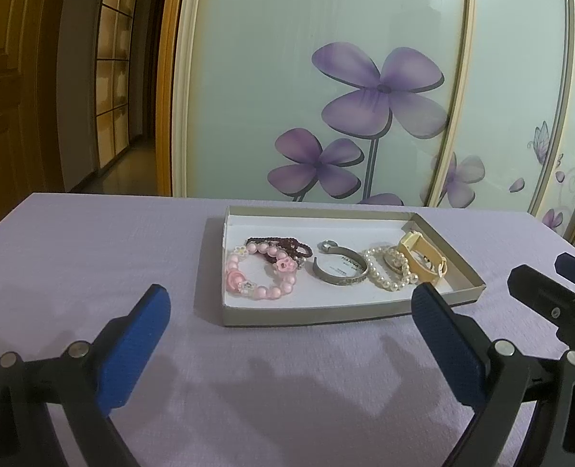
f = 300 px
Q1. Is it more than 100 mm from the camera to the spot at (186,327)? Return a boolean.
A1. true

Q2. Estimate depth: the purple-clothed table near (78,258).
A2. 283 mm

Q3. Pick the farther one: the spot at (399,409) or the silver cuff near (340,272).
A3. the silver cuff near (340,272)

Q4. depth of the spot at (238,234)
A4. 372 mm

Q5. ok so the spot at (171,205) and the spot at (413,333), which one is further away from the camera in this shot
A5. the spot at (171,205)

Q6. Let me know the depth of the shallow grey tray near (322,316).
A6. 253 mm

